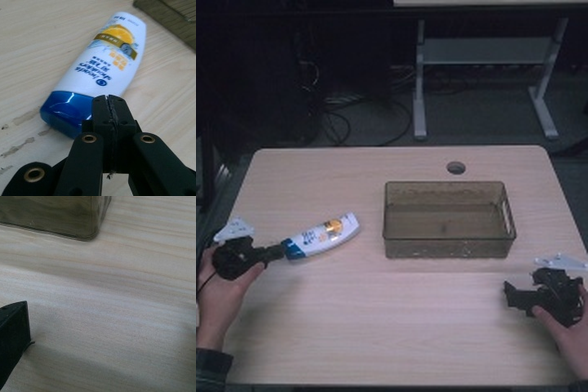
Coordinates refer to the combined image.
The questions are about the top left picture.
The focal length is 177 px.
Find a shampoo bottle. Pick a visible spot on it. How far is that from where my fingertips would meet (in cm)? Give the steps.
Where the fingertips would meet: pixel (107, 108), depth: about 11.2 cm
Shampoo bottle: pixel (98, 73), depth: about 16.0 cm
Ahead = object depth - fingertip depth = 16.0 - 11.2 = 4.8 cm
Right of the fingertips: about -0.4 cm
Down from the fingertips: about -2.8 cm
Distance = sqrt(ahead^2 + right^2 + down^2) = sqrt(4.8^2 + (-0.4)^2 + (-2.8)^2) = 5.6 cm
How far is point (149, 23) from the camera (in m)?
0.276
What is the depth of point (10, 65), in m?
0.203
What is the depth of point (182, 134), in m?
0.176
